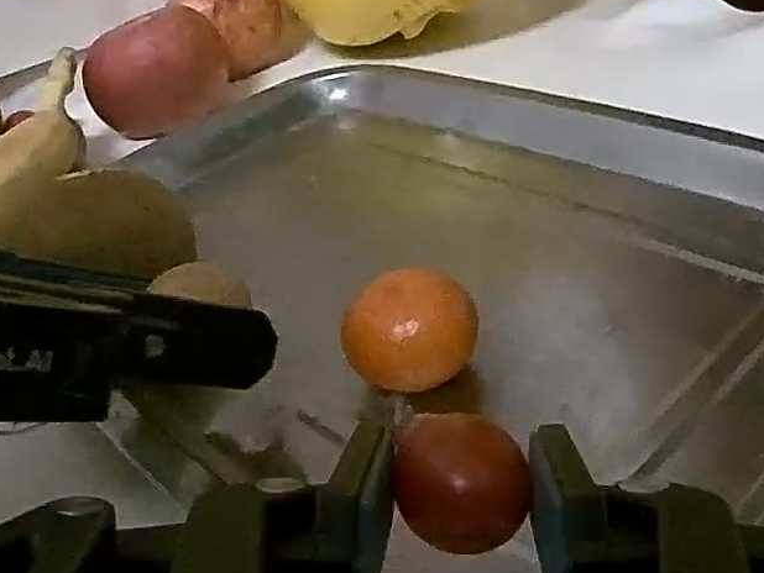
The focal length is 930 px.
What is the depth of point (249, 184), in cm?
35.6
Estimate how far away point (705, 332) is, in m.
0.234
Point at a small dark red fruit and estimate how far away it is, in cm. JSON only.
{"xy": [460, 479], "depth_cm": 12.3}
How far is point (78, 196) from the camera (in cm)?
25.4
